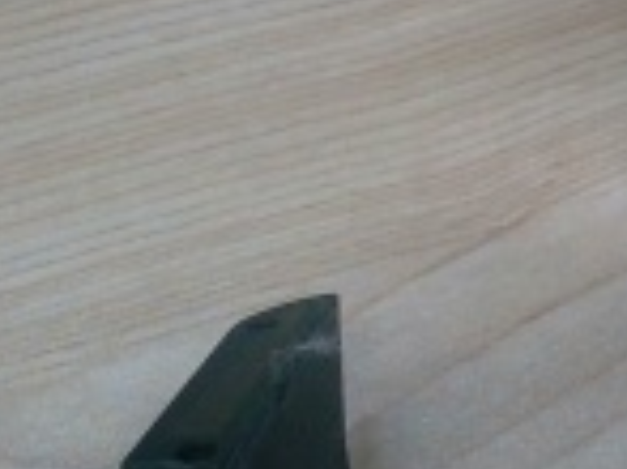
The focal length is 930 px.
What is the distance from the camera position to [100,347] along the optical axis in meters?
0.122

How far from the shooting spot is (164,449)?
0.069m

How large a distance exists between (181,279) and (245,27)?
4.6cm

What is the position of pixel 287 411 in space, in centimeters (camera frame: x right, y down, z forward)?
(-0.2, 1.5, 7.8)

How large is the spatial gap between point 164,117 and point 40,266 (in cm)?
2.8

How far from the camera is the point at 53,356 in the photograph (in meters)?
0.123

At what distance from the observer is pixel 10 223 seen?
0.136 meters

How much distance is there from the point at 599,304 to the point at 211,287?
1.96 inches

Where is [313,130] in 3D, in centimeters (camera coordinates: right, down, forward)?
(0.1, -1.5, 13.8)

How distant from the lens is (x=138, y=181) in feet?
0.450

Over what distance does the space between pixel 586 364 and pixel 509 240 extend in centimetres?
2.1

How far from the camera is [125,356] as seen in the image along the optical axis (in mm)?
121

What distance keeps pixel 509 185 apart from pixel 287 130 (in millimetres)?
33

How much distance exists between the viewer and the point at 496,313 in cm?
11.5

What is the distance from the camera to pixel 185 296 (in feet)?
0.409

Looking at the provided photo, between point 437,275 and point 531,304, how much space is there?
0.013m

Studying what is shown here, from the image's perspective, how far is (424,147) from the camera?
0.133 m

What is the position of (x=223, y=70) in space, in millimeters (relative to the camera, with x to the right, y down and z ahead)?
(-12, -24, 147)
